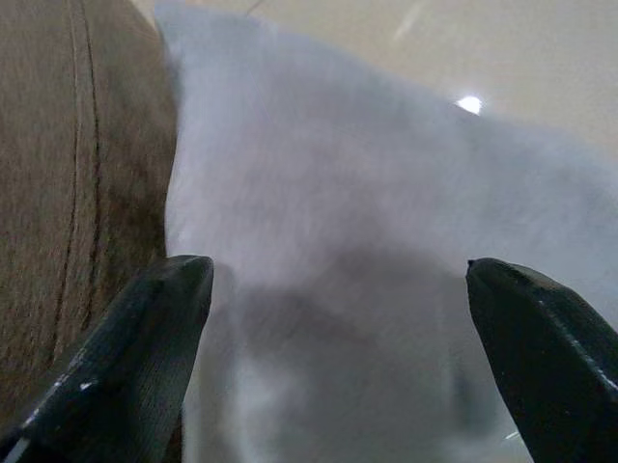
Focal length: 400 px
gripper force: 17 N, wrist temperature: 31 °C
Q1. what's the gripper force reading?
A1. the gripper force is 17 N.

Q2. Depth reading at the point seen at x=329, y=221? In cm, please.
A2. 12.4 centimetres.

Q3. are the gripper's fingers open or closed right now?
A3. open, spread apart

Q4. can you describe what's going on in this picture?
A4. two dark gripper fingers are reaching in from the bottom corners over a thin, pale grey sheet-like item. a brown fabric surface with a stitched seam runs along the left side. behind it all is a shiny beige surface with a bright spot of reflected light.

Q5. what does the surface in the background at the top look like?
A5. it's a glossy beige surface, probably a tiled floor, that reflects the light.

